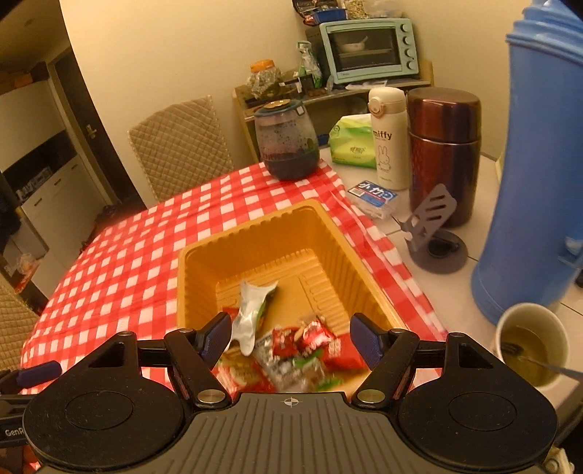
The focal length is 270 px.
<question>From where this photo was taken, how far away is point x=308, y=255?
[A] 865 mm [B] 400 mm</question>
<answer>[B] 400 mm</answer>
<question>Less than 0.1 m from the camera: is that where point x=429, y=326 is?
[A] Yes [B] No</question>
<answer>[B] No</answer>
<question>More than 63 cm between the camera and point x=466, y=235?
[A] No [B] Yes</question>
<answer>[A] No</answer>
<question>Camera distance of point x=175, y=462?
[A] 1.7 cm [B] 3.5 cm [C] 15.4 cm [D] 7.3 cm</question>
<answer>[B] 3.5 cm</answer>
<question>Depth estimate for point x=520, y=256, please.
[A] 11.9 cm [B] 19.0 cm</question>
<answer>[B] 19.0 cm</answer>
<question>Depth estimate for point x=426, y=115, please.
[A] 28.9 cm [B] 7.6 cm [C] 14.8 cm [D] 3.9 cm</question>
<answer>[A] 28.9 cm</answer>
